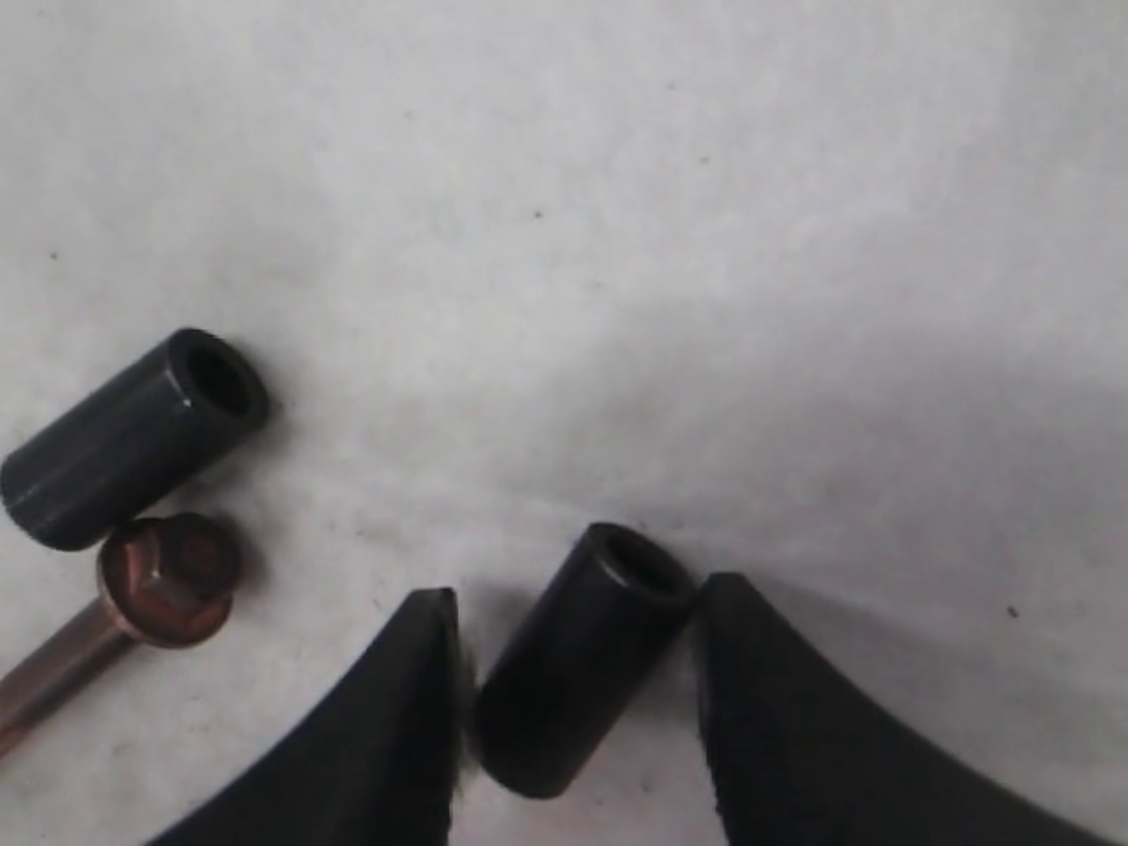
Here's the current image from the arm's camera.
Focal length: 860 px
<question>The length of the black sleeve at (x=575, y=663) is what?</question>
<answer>37 millimetres.</answer>
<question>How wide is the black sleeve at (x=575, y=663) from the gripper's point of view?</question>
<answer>17 millimetres.</answer>
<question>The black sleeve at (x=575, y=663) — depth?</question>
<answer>107 millimetres.</answer>
